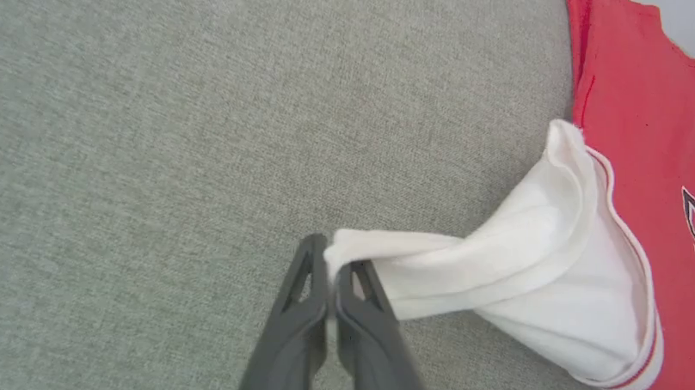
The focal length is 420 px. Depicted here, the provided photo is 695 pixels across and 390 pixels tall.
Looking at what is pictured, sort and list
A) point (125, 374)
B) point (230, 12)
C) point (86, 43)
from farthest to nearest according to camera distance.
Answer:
point (230, 12) > point (86, 43) > point (125, 374)

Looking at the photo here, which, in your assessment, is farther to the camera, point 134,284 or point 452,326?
point 452,326

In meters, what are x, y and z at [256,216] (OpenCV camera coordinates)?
(-0.032, 0.007, 0.147)

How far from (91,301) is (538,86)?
0.23 m

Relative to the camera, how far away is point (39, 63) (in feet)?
0.44

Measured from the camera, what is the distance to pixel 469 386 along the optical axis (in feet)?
0.54

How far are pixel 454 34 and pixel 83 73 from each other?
0.17 m

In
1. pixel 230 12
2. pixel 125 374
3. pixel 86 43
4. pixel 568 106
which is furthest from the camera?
pixel 568 106

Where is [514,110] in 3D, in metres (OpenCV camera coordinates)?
(0.084, -0.043, 0.213)

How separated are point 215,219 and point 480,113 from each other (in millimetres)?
132

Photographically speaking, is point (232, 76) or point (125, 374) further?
point (232, 76)

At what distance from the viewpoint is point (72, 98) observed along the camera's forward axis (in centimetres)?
13.4

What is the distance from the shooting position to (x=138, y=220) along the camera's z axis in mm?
132

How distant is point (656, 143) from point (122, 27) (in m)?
0.29

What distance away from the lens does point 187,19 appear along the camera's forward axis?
158mm

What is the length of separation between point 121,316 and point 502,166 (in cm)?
16.5

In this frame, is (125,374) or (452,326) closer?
(125,374)

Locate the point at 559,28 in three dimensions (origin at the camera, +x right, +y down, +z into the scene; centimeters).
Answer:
(13.5, -10.7, 26.6)

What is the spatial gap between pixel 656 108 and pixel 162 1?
0.953 feet

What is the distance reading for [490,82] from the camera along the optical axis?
213mm

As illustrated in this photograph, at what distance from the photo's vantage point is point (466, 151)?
19.1 centimetres

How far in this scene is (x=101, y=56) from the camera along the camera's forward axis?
0.14 m

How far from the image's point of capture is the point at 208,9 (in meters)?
0.16
